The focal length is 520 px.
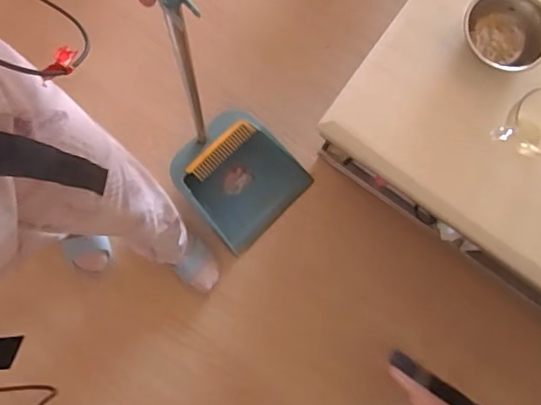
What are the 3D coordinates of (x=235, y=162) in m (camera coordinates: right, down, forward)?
(-0.084, -0.100, 1.282)

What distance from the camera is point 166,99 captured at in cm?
130.3

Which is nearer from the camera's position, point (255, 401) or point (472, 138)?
point (472, 138)

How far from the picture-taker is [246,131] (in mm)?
1198

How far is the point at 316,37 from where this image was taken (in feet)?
4.369

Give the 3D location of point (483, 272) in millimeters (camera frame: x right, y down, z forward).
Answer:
(492, 160, 1201)

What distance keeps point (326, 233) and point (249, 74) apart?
445mm

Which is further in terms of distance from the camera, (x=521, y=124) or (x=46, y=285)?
(x=46, y=285)

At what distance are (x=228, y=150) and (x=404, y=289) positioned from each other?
0.529 m

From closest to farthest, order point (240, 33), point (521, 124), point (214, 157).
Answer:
point (521, 124), point (214, 157), point (240, 33)

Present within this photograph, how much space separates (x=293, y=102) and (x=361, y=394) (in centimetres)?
70.7

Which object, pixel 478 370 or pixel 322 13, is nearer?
pixel 478 370

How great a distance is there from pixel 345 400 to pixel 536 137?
2.359ft

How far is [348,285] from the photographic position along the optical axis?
1.275m

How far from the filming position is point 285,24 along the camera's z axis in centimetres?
133.4

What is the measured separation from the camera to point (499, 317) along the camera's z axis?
118.7cm

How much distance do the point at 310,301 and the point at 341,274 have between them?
98mm

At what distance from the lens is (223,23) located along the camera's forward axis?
132.1 cm

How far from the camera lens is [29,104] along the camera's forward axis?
1.684 ft

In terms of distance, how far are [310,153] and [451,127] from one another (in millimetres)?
450

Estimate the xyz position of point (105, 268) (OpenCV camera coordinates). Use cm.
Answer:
(-38.0, 15.1, 125.3)

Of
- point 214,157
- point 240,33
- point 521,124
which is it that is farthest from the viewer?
point 240,33

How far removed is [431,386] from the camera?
106.6 centimetres
